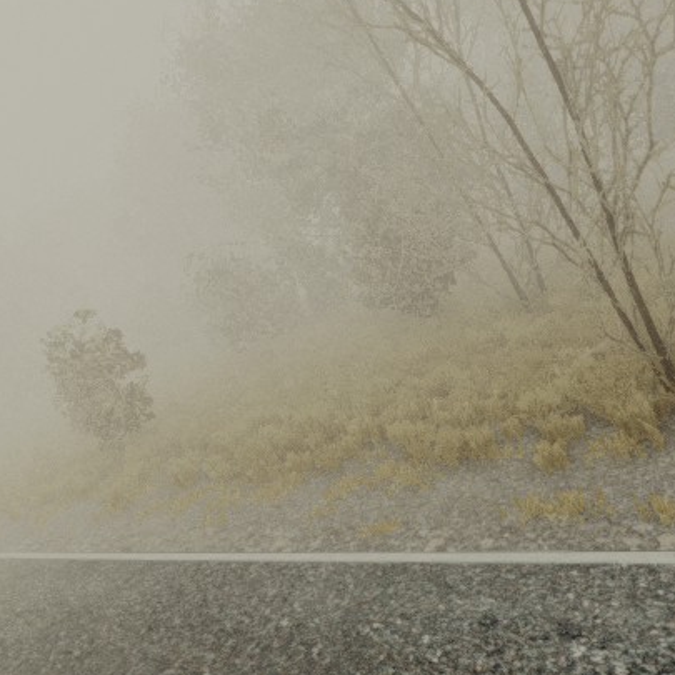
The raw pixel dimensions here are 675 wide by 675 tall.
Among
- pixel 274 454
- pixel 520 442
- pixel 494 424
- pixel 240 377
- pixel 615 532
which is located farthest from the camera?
pixel 240 377

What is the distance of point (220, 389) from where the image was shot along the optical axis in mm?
16209

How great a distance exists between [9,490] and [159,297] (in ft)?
65.5

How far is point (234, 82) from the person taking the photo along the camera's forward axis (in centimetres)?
1800

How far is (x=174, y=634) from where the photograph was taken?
5455 mm

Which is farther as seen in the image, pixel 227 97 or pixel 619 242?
pixel 227 97

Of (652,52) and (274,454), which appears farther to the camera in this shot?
(274,454)

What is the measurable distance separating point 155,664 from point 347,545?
7.49ft

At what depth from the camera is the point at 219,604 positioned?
5746 mm

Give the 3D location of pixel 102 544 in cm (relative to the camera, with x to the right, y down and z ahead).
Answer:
(-383, 330, 860)

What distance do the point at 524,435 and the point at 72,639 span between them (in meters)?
5.95

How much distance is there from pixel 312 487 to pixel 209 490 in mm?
2123

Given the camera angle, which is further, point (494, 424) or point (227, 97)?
point (227, 97)

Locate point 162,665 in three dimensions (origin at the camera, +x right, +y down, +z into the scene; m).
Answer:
(-1.62, 2.93, 5.04)

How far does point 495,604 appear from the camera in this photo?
15.4ft

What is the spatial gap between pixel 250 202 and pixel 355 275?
9.41 metres

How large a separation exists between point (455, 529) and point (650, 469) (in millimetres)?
2039

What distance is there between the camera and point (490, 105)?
27.1 metres

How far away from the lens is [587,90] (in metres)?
6.31

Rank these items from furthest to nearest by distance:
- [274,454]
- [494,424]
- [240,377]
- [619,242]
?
[240,377]
[274,454]
[494,424]
[619,242]

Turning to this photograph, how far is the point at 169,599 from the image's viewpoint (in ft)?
20.1

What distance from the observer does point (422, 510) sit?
6698 mm

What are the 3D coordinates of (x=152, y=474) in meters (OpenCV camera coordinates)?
(-3.89, 2.80, 11.04)
